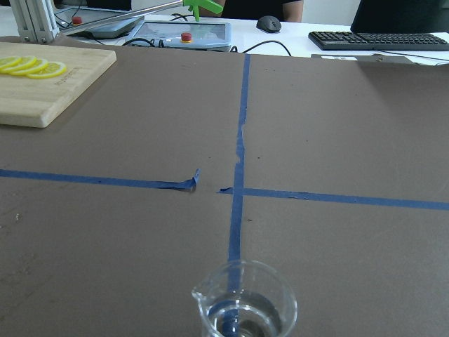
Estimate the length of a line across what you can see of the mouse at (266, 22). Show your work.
Real size ≈ 8.4 cm
Edges: (258, 20), (280, 27)
Size in pixels = √((280 - 258)² + (27 - 20)²) = 23 px
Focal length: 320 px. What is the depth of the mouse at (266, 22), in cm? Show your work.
Depth = focal length · real size / size in pixels = 320 · 8.4 / 23 = 116.9 cm
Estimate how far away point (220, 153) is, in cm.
36.8
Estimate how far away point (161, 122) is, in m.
0.416
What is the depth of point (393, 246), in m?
0.273
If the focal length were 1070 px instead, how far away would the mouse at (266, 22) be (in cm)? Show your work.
Depth = focal length · real size / size in pixels = 1070 · 8.4 / 23 = 390.8 cm
